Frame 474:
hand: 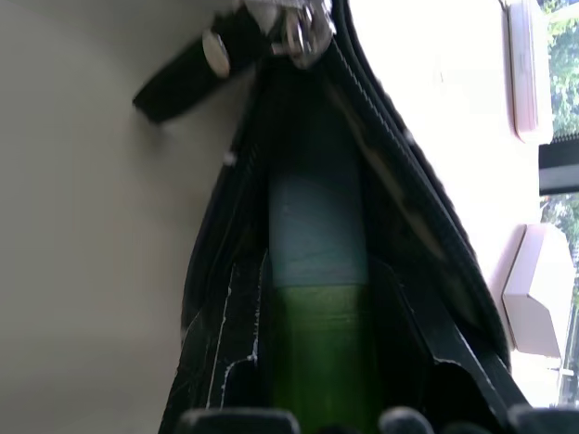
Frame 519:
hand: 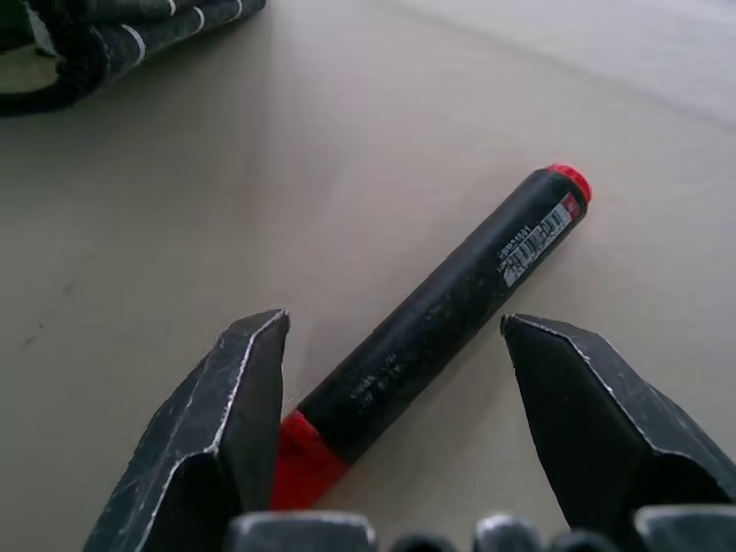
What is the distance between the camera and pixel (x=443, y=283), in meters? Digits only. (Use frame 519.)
0.11
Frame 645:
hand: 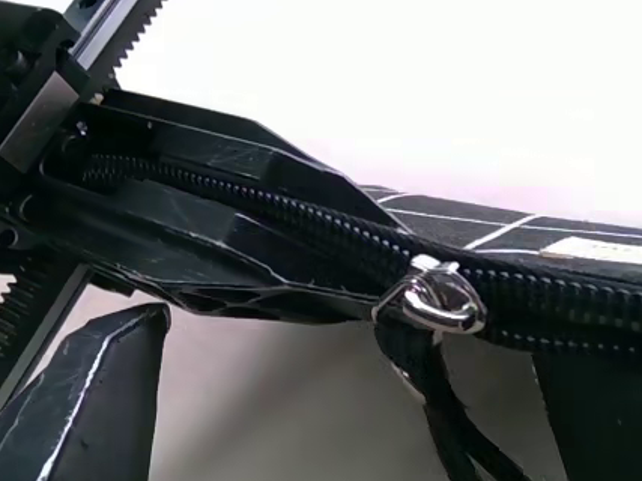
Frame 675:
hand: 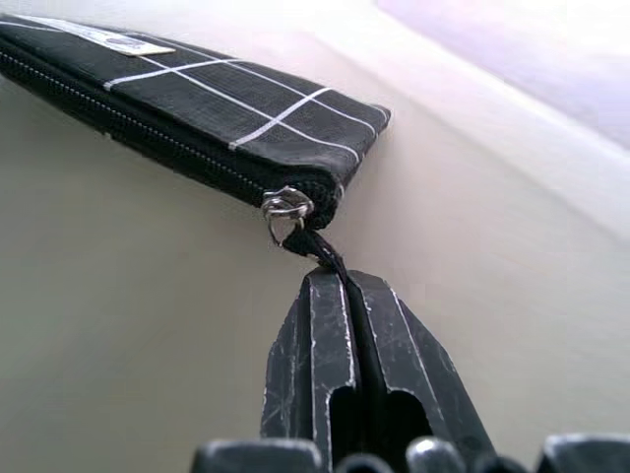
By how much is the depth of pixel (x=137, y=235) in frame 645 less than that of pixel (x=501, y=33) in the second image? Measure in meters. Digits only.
0.06
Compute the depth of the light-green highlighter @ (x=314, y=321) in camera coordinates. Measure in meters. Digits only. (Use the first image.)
0.08
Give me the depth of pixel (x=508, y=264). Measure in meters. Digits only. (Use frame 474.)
0.41
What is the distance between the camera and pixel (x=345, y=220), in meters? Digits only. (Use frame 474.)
0.08
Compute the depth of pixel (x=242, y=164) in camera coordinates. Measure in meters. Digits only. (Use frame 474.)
0.08
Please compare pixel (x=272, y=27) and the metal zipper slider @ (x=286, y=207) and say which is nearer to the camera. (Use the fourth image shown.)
metal zipper slider @ (x=286, y=207)
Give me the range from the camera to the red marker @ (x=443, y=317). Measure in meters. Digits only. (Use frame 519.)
0.11
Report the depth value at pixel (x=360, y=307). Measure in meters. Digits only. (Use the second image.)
0.13
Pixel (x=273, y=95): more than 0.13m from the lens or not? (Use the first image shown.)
No
